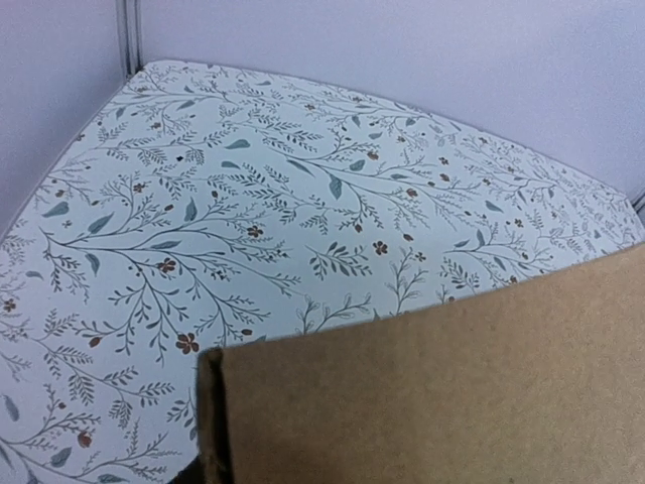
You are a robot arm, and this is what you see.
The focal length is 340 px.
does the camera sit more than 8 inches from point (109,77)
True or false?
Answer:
True.
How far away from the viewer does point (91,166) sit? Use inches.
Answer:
13.2 inches.
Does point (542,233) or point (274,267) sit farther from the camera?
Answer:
Point (542,233).
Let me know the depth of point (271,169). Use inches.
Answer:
15.2 inches.
